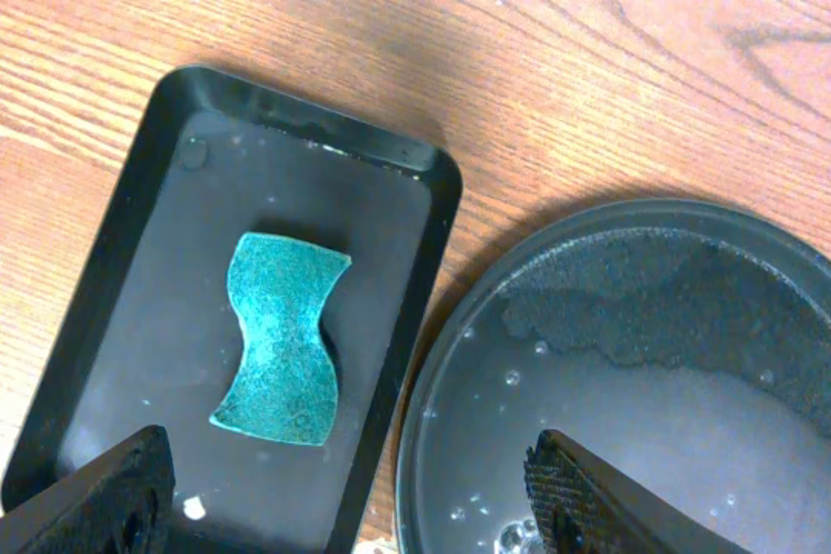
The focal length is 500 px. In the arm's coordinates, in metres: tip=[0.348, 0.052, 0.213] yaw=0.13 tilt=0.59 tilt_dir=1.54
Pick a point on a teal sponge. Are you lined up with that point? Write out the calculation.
Teal sponge: pixel (277, 407)
Where the gripper would land: (314, 378)
Offset right in the picture ≈ -0.021 m
Offset up in the picture ≈ -0.015 m
Picture right, in the arm's axes = (cos(yaw), sin(yaw)) = (cos(0.13), sin(0.13)) = (0.992, 0.130)
Picture up, in the arm's axes = (-sin(yaw), cos(yaw)) = (-0.130, 0.992)
Move = offset right × picture right + offset up × picture up = -0.021 × (0.992, 0.130) + (-0.015) × (-0.130, 0.992) = (-0.019, -0.018) m
New position = tip + move = (0.348, 0.052) + (-0.019, -0.018) = (0.329, 0.034) m
Length of the move = √((-0.019)² + (-0.018)²) = 0.026 m
Lined up (within 0.02 m)? 0.026 ≥ 0.02, so no
